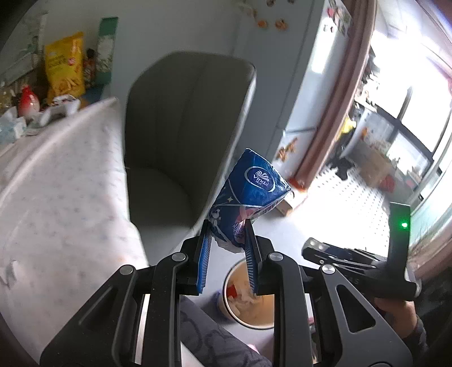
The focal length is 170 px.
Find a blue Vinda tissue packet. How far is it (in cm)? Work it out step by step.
Position in the image: (249, 195)
Opposite edges: (214, 237), (272, 165)
Apparent size = √((272 - 214)² + (237 - 165)²) = 92 px
Actual size ≈ 6.8 cm
Depth = focal length · actual size / apparent size = 170 · 6.8 / 92 = 12.6 cm
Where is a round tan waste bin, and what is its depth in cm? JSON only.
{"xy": [249, 299], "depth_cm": 55.7}
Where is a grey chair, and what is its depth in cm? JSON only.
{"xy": [181, 113], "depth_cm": 51.8}
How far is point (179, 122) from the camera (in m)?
0.529
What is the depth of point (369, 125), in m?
1.832
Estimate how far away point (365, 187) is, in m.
1.751
